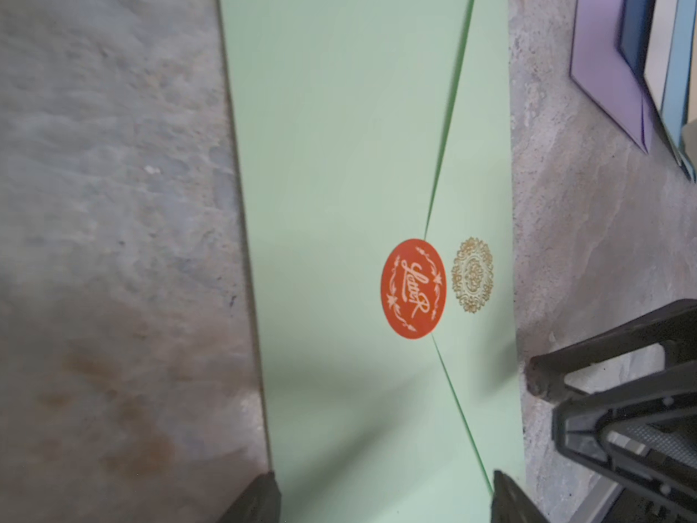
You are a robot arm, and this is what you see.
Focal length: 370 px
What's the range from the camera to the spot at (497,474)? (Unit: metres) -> 0.088
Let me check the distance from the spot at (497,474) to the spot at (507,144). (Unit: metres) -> 0.110
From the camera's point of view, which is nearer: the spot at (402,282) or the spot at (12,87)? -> spot at (12,87)
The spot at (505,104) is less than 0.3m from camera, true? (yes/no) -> Yes
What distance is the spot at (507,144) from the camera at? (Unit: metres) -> 0.142
